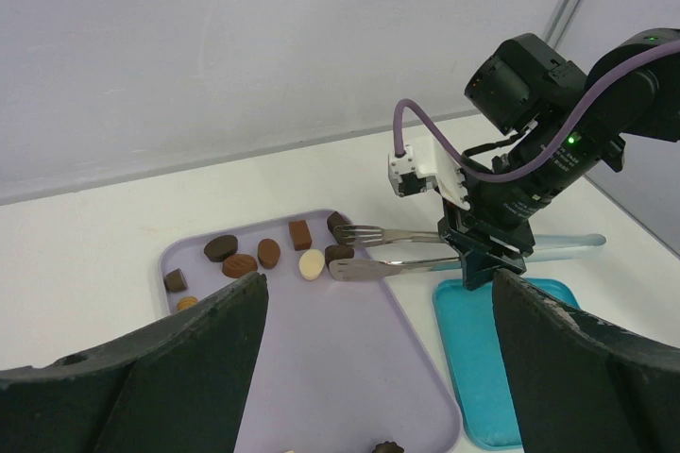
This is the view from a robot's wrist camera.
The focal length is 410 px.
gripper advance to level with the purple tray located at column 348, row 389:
45 mm
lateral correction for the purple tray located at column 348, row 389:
Left
